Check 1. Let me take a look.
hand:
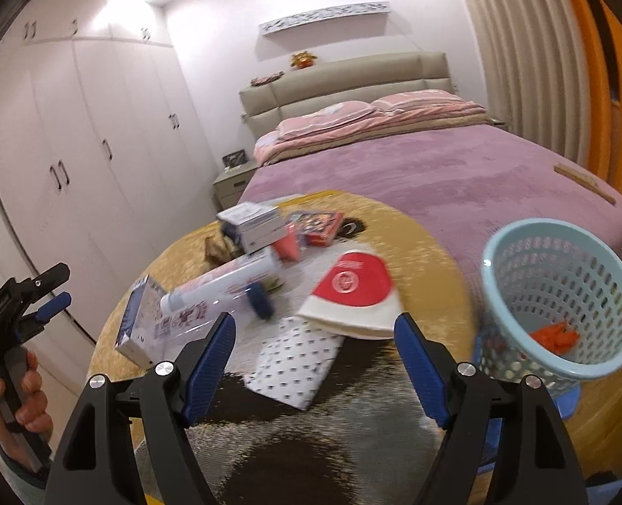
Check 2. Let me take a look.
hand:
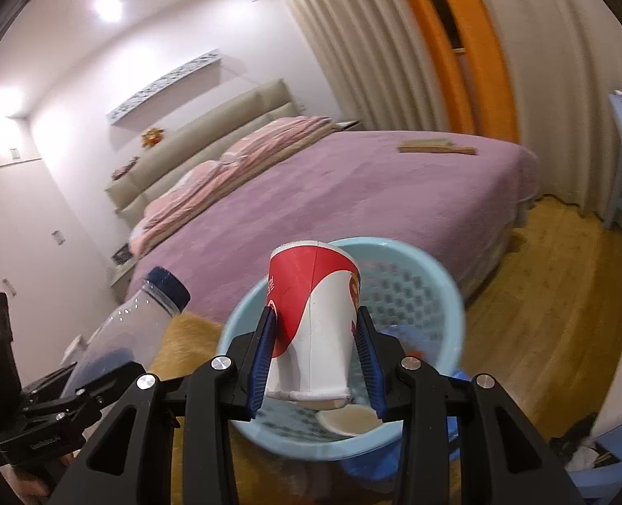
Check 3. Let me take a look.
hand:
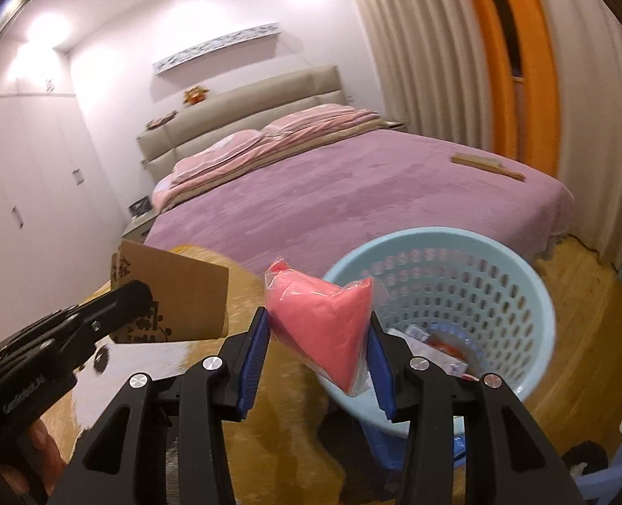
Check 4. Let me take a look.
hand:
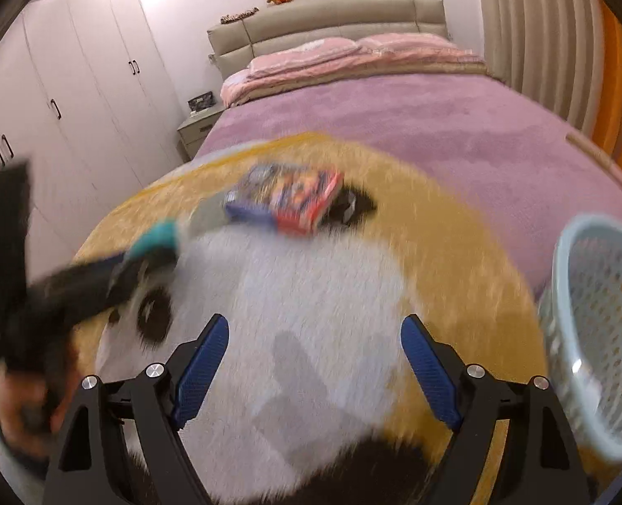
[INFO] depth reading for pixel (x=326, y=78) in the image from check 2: 2112 mm.
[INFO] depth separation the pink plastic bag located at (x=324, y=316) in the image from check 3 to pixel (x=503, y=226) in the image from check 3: 438 mm.
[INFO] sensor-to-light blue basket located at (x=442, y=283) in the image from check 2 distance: 218 mm.
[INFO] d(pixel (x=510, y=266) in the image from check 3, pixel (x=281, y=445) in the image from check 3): 301 mm.
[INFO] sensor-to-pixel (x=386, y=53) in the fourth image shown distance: 1052 mm.
